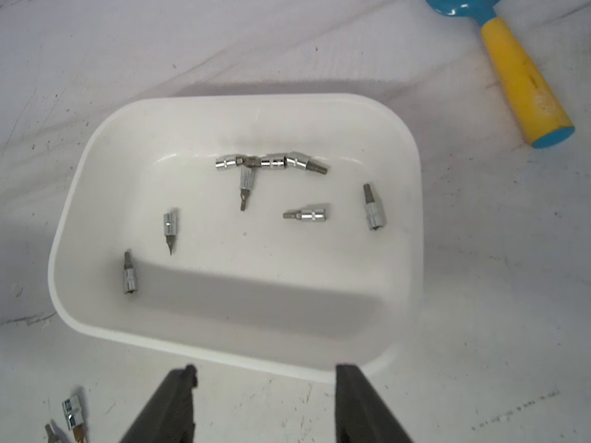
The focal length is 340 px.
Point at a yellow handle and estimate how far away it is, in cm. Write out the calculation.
Location: (542, 119)
Edge pixels: (483, 25), (556, 143)
Span in the image = √((556 − 483)² + (143 − 25)²) = 139 px
Physical span ≈ 10.2 cm
Distance = focal length × physical span ÷ span in the image = 340 × 10.2 ÷ 139 = 24.9 cm
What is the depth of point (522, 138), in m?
0.256
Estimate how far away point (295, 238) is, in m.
0.270
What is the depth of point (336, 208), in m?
0.270
